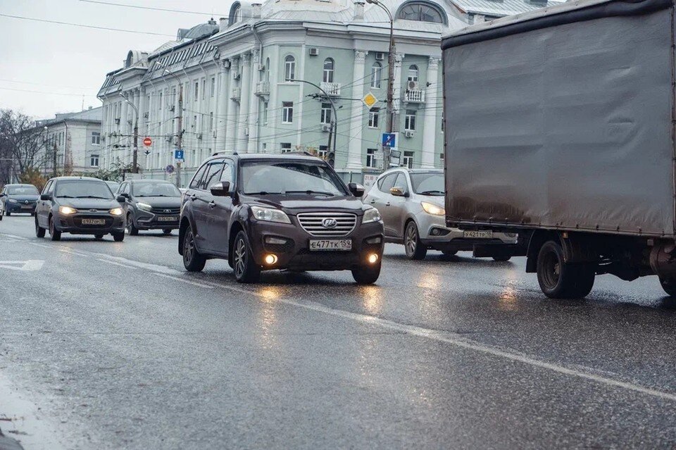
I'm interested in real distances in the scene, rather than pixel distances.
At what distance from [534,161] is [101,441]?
27.5 ft

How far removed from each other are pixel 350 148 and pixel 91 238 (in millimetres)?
49534

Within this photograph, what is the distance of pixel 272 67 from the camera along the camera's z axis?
77.7m

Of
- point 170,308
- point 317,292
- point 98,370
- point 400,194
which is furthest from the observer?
point 400,194

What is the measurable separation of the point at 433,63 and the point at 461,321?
69715 millimetres

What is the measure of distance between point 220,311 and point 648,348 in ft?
13.5

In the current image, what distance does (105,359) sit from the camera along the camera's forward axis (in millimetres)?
7957

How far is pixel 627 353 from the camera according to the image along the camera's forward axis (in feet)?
28.2

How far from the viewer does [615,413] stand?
20.3 ft

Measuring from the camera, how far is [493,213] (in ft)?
45.6

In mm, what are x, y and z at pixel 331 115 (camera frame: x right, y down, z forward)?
(-440, -7222, 77812)

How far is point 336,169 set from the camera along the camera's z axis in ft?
257

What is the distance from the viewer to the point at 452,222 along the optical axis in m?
14.8

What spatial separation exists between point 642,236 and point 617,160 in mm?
826

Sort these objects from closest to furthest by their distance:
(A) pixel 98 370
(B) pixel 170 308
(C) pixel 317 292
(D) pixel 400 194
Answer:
(A) pixel 98 370 < (B) pixel 170 308 < (C) pixel 317 292 < (D) pixel 400 194

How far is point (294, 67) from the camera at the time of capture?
7762 centimetres

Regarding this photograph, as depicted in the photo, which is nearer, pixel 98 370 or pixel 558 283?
pixel 98 370

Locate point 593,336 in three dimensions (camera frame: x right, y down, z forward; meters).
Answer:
(2.08, 0.91, 9.64)

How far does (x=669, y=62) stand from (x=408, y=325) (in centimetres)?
331

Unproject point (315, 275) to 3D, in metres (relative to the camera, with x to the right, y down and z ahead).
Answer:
(-0.31, 0.70, 16.61)

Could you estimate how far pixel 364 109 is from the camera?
3081 inches

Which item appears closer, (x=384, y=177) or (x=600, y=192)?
(x=600, y=192)

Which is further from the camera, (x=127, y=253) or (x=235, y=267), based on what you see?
(x=127, y=253)
